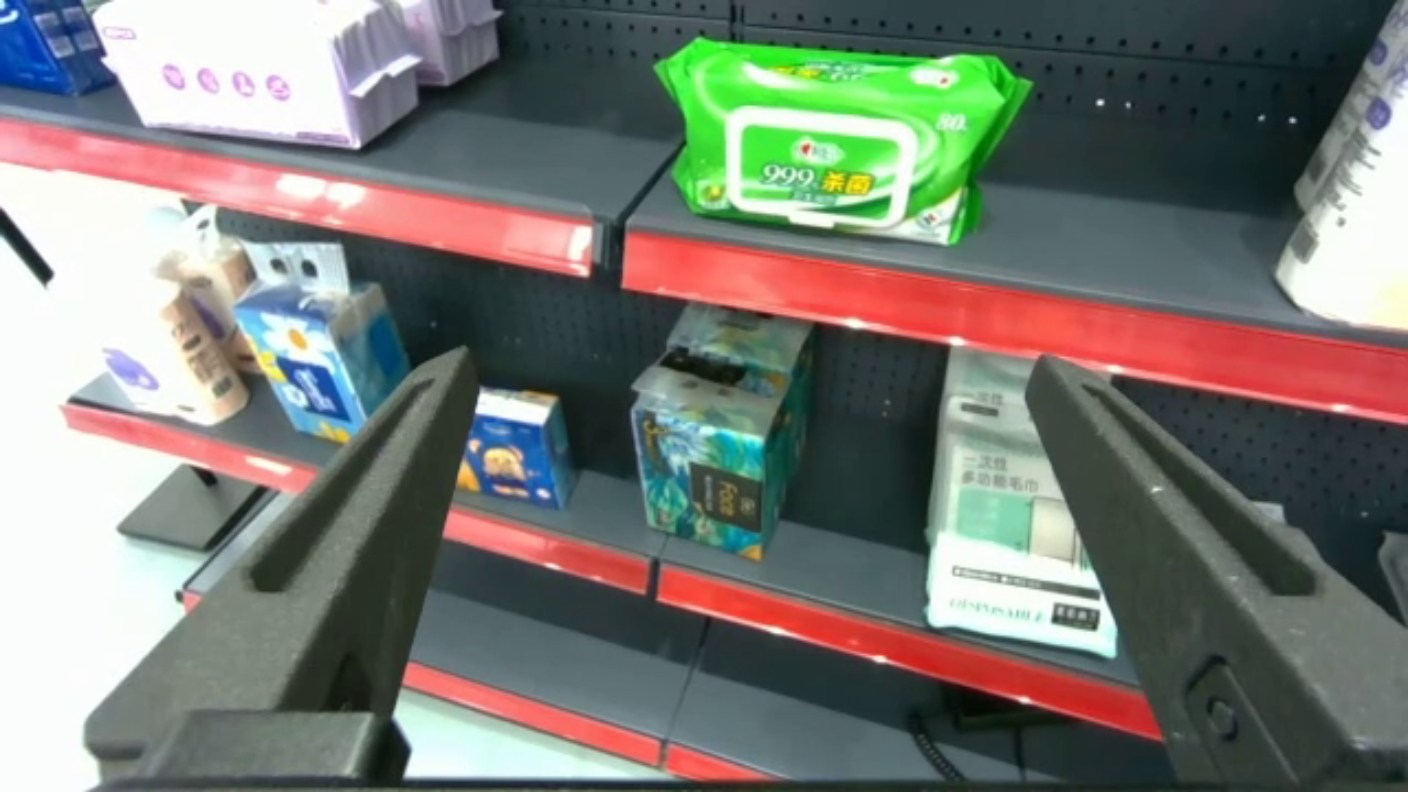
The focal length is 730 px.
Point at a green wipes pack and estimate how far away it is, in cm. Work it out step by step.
Pixel: (839, 139)
Endpoints: (688, 134), (991, 151)
Span in the image = sqrt((991 - 688)^2 + (151 - 134)^2) = 303 px
True span ≈ 18.2 cm
Depth = focal length * true span / span in the image = 730 * 18.2 / 303 = 43.8 cm
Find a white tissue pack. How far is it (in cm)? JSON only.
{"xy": [276, 69], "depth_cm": 52.6}
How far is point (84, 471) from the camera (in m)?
1.39
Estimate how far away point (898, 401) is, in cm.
86.4
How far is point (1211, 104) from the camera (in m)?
0.59
